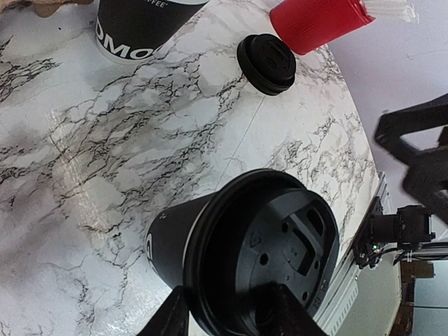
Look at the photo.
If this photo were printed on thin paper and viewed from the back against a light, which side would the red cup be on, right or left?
left
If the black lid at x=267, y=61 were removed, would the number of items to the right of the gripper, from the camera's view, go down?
yes
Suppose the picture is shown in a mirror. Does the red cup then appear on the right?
no
